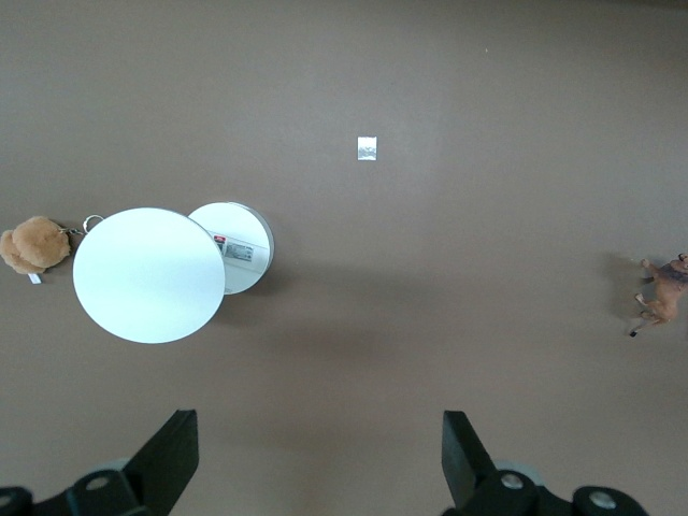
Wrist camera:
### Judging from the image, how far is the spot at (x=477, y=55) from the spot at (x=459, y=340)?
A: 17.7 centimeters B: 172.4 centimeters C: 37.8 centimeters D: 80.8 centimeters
C

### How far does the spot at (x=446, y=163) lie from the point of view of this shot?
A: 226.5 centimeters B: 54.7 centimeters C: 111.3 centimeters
B

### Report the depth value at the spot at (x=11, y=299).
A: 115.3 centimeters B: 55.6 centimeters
B

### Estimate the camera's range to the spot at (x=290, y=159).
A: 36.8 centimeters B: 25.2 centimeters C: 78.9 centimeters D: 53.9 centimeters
D

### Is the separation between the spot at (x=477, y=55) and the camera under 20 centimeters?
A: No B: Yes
A

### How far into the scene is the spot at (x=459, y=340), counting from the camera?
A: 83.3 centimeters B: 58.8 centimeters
B

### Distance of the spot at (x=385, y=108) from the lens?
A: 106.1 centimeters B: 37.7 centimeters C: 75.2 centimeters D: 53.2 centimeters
D

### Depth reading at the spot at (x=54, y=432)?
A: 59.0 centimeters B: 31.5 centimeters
A

